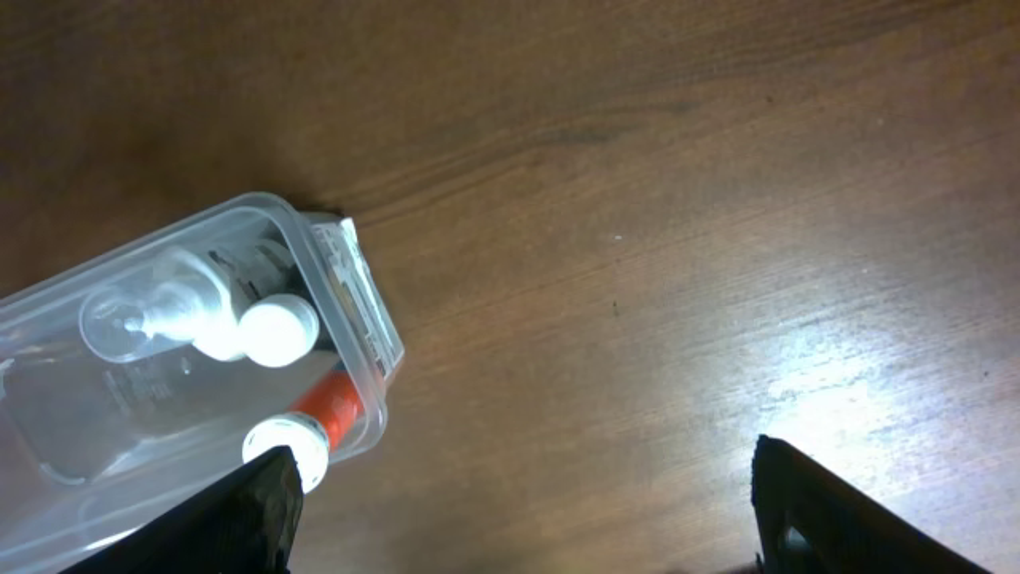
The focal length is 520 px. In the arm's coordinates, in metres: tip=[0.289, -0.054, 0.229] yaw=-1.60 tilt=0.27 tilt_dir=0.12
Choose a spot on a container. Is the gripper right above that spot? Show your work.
Container: pixel (121, 431)
Where the gripper would land: (523, 280)
Offset right in the picture ≈ -0.287 m
Offset up in the picture ≈ -0.114 m
Picture right, in the arm's axes = (cos(yaw), sin(yaw)) = (cos(-1.60), sin(-1.60)) = (-0.029, -1.000)
Picture up, in the arm's axes = (-sin(yaw), cos(yaw)) = (1.000, -0.029)
Move = offset right × picture right + offset up × picture up = -0.287 × (-0.029, -1.000) + (-0.114) × (1.000, -0.029) = (-0.106, 0.290) m
Target = tip + move = (0.289, -0.054) + (-0.106, 0.290) = (0.183, 0.236) m
Length of the move = √((-0.106)² + 0.290²) = 0.309 m
Lined up (within 0.02 m)? 0.309 ≥ 0.02, so no
